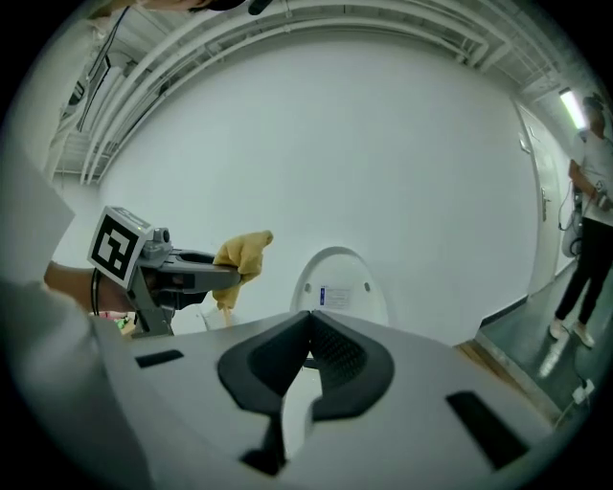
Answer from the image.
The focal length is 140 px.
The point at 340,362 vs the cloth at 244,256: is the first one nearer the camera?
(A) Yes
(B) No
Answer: (A) Yes
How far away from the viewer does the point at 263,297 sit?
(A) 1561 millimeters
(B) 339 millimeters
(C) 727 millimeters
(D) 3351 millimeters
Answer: (C) 727 millimeters
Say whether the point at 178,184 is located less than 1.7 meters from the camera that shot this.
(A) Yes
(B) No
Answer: (A) Yes
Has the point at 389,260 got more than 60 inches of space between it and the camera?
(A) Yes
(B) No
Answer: (B) No
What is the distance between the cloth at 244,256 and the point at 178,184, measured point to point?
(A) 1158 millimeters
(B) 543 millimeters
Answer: (A) 1158 millimeters
